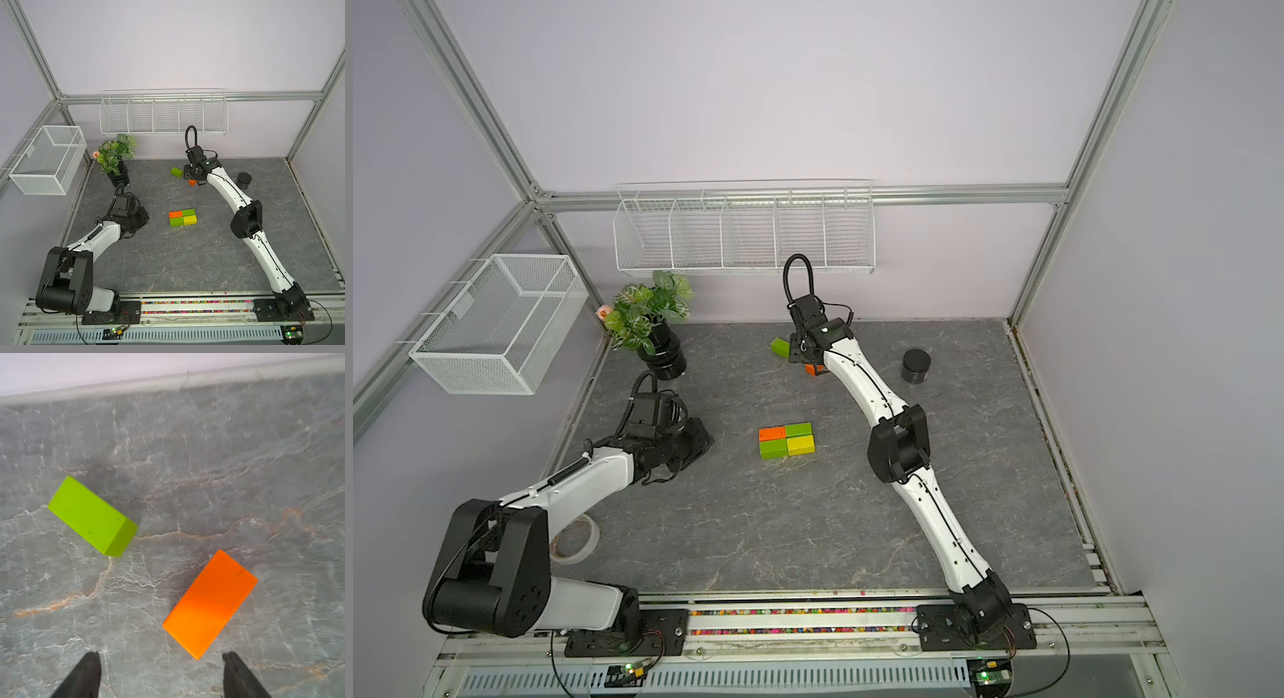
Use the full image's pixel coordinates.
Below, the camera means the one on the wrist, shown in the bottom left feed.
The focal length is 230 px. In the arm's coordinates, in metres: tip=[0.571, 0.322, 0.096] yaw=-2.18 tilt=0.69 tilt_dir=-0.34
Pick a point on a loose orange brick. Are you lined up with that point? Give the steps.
Loose orange brick: pixel (211, 602)
Where the gripper would land, going straight down: (174, 642)
Offset right in the picture ~ 0.024 m
Offset up in the picture ~ 0.024 m
Picture right, in the arm's axes = (cos(yaw), sin(yaw)) = (cos(-2.18), sin(-2.18)) = (-0.572, -0.820)
Picture up, in the arm's axes = (-sin(yaw), cos(yaw)) = (0.820, -0.572)
Move = offset right * picture right + offset up * picture up = 0.024 * (-0.572, -0.820) + 0.024 * (0.820, -0.572) = (0.006, -0.033) m
New position = tip + move = (0.571, 0.322) + (0.006, -0.033) = (0.577, 0.289) m
Length of the move = sqrt(0.006**2 + (-0.033)**2) = 0.034 m
Lined up (within 0.02 m)? 0.034 >= 0.02, so no
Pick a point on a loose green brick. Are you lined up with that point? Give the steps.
Loose green brick: pixel (92, 515)
Where the gripper would land, going straight down: (174, 642)
Offset right in the picture ~ -0.061 m
Offset up in the picture ~ 0.080 m
Picture right, in the arm's axes = (cos(yaw), sin(yaw)) = (cos(-2.18), sin(-2.18)) = (-0.572, -0.820)
Picture up, in the arm's axes = (-sin(yaw), cos(yaw)) = (0.820, -0.572)
Move = offset right * picture right + offset up * picture up = -0.061 * (-0.572, -0.820) + 0.080 * (0.820, -0.572) = (0.100, 0.004) m
New position = tip + move = (0.571, 0.322) + (0.100, 0.004) = (0.671, 0.326) m
Length of the move = sqrt(0.100**2 + 0.004**2) = 0.100 m
Lined up (within 0.02 m)? 0.100 >= 0.02, so no
